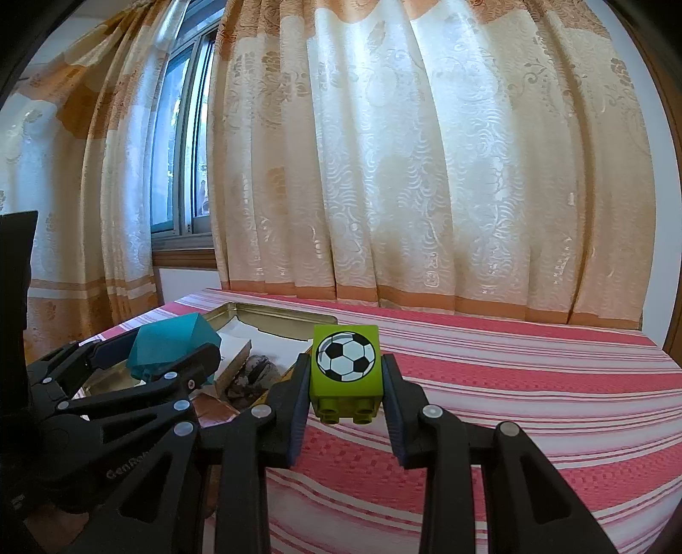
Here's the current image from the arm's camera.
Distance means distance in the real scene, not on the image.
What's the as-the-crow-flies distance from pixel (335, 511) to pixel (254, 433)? Close to 129 millimeters.
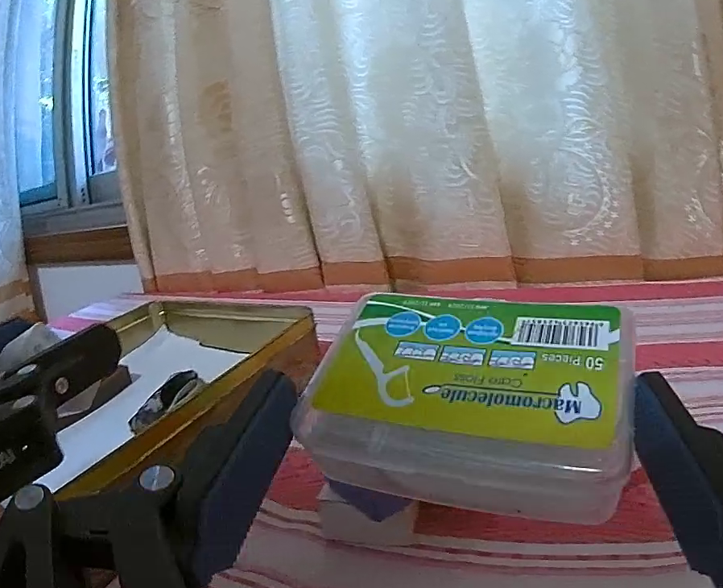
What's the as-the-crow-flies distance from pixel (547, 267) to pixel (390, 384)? Close to 486 millimeters.
